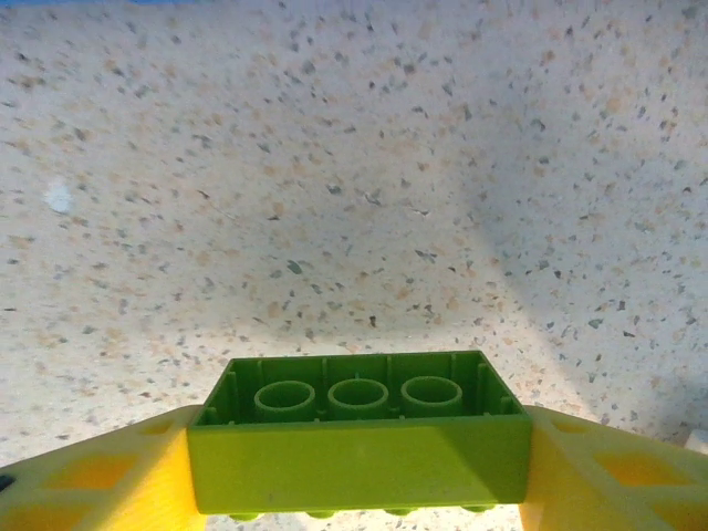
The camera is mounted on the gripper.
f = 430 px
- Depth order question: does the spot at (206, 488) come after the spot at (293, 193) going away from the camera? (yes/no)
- No.
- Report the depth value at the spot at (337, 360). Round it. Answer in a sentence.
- The depth at the spot at (337, 360) is 11 cm.
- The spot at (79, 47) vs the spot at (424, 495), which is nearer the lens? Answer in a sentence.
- In the depth comparison of the spot at (79, 47) and the spot at (424, 495), the closer one is the spot at (424, 495).
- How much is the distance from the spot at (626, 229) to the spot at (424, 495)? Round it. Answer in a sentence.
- The vector from the spot at (626, 229) to the spot at (424, 495) has a length of 10 cm.
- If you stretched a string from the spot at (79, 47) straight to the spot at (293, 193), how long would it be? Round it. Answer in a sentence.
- Between the spot at (79, 47) and the spot at (293, 193), the distance is 7 cm.
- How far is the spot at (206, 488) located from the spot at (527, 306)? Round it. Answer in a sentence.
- The distance separating the spot at (206, 488) and the spot at (527, 306) is roughly 10 cm.
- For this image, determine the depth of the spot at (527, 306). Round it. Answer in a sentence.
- The estimated depth of the spot at (527, 306) from the camera is 14 cm.
